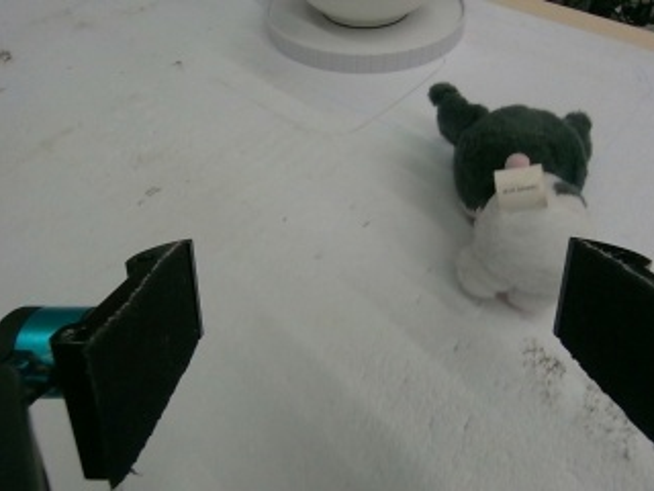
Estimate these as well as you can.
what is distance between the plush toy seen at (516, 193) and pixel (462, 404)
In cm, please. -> about 8.7cm
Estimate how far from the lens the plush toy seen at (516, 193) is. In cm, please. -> about 17.1cm
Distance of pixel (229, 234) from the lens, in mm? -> about 237mm
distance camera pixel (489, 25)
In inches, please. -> about 14.7in
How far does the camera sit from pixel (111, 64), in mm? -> about 352mm
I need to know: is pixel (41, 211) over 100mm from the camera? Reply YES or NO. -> YES
